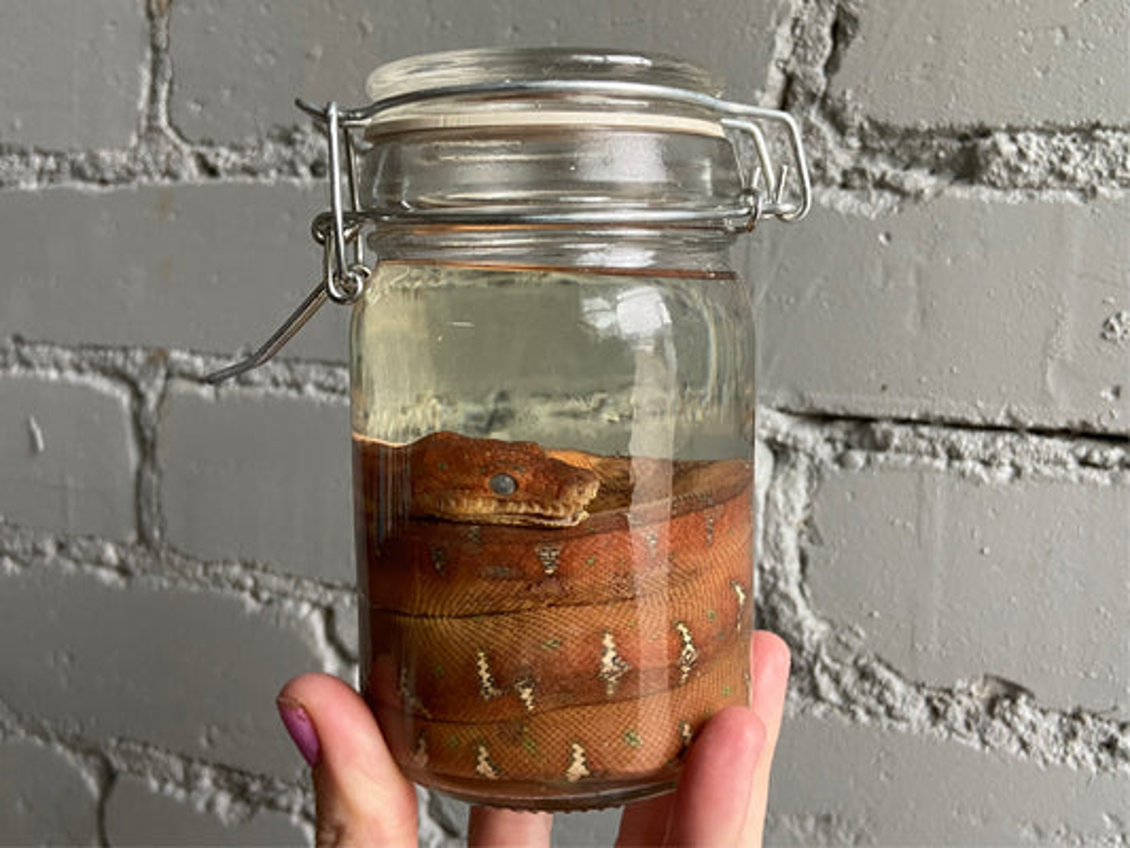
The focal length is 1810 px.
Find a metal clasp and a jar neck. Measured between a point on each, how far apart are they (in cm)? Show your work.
Metal clasp: pixel (350, 221), depth ≈ 32.0 cm
Jar neck: pixel (556, 249), depth ≈ 31.5 cm
Difference across the image ≈ 3.7 cm
Depth difference = 32.0 - 31.5 = 0.5 cm
Distance = √(difference across the image² + depth difference²) = √(3.7² + 0.5²) = 3.7 cm
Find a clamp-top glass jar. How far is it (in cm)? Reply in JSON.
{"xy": [550, 412], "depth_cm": 31.7}
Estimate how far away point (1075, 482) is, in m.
0.377
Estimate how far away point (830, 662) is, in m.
0.407
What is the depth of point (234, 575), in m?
0.478
